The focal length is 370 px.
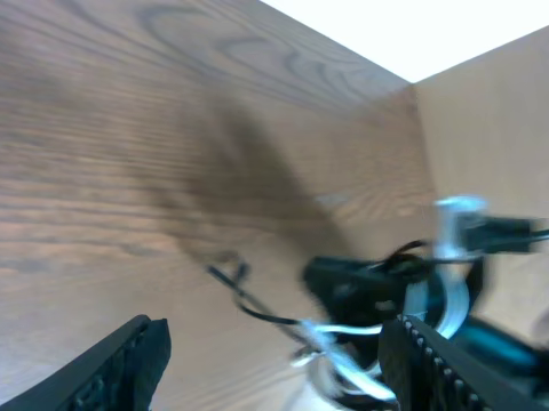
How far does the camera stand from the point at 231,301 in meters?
0.407

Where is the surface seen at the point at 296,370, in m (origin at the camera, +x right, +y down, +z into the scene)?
(0.028, 0.207, 0.463)

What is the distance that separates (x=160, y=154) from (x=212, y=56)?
0.521 feet

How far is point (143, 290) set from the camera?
1.097 feet

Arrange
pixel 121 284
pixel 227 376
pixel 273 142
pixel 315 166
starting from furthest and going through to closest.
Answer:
pixel 315 166 > pixel 273 142 > pixel 227 376 > pixel 121 284

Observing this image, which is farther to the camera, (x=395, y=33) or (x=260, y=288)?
(x=395, y=33)

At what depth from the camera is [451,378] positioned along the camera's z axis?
0.220 feet

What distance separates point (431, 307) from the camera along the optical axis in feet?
0.765

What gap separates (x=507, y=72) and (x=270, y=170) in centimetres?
70.3

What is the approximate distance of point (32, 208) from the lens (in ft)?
0.923

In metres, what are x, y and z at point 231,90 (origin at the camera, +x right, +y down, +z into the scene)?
(-0.054, -0.145, 0.470)

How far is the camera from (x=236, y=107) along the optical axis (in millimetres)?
472

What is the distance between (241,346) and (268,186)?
0.199 meters

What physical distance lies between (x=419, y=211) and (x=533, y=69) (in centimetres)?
40.3

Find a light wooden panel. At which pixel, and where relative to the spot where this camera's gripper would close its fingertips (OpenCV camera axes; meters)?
(527, 148), offset (0.575, -0.162, 0.736)

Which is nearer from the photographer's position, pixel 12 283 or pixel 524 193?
pixel 12 283

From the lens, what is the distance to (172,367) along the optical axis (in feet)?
1.119

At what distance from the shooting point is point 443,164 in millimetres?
960

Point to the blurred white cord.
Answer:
[355,329]
